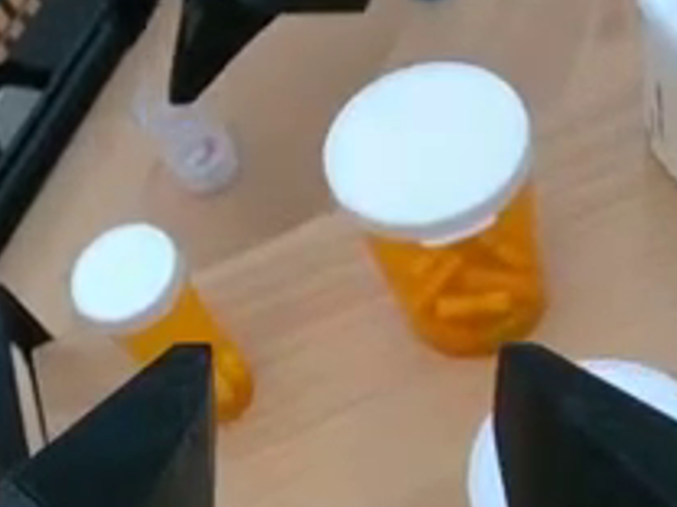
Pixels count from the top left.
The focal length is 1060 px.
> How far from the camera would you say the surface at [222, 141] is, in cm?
The depth is 52.2 centimeters.
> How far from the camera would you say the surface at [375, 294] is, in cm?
The depth is 29.1 centimeters.
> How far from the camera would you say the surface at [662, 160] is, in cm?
The depth is 28.3 centimeters.
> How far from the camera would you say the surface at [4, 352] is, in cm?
The depth is 27.4 centimeters.
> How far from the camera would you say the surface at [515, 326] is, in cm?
The depth is 26.8 centimeters.
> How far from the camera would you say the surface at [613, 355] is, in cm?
The depth is 26.3 centimeters.
